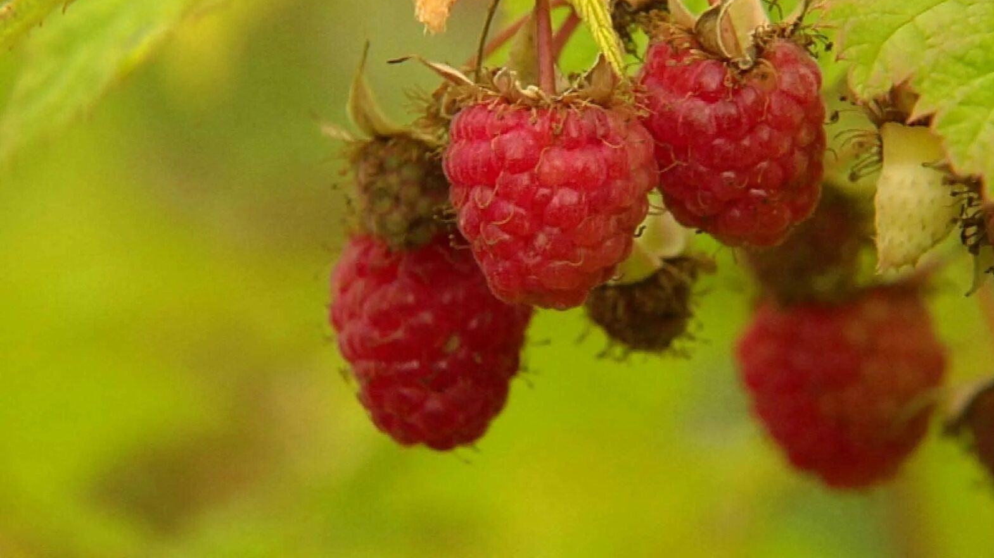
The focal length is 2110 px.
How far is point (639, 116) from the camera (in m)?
0.190
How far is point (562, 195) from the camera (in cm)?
18.5
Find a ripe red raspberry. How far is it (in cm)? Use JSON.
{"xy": [736, 138], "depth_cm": 18.8}
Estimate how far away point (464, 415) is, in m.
0.222
